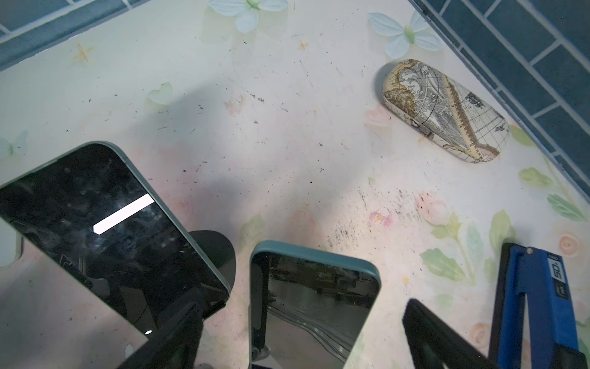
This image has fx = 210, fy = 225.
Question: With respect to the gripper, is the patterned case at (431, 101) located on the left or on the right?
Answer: Right.

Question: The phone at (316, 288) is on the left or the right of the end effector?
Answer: Right.

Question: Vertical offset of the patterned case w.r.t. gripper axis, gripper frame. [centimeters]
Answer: Up: 6.7 cm.

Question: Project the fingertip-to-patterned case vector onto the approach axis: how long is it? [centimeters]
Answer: 20.6 cm.

